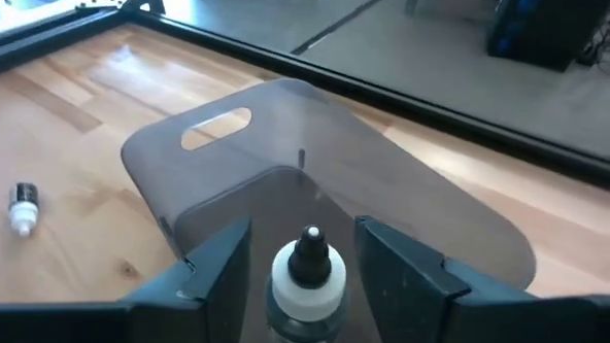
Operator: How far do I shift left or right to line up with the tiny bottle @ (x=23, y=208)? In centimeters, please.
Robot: left 20.6
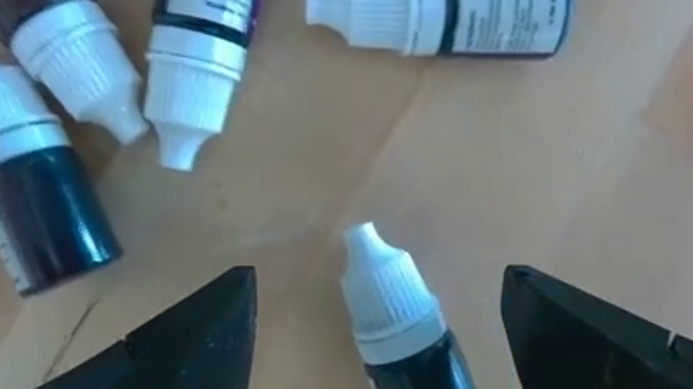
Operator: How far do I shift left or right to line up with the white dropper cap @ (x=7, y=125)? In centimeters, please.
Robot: left 6.9
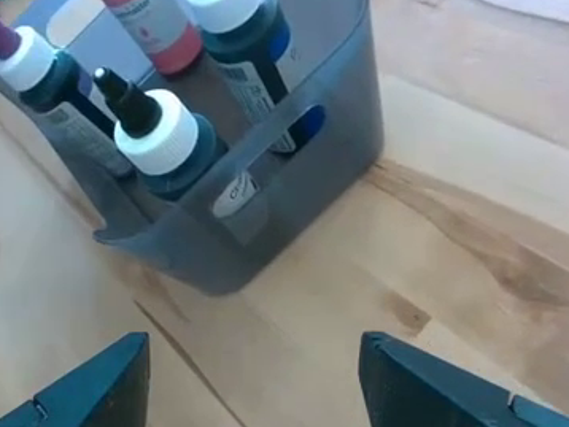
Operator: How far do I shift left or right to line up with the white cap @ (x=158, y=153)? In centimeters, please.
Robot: left 3.1
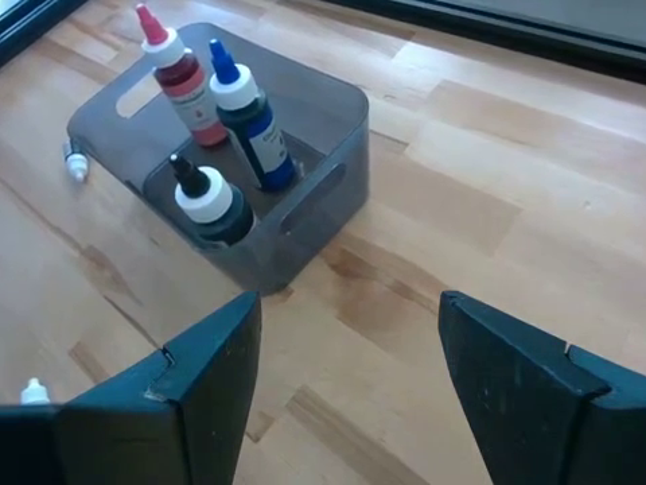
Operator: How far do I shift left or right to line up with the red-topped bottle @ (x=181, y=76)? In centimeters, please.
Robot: left 11.3
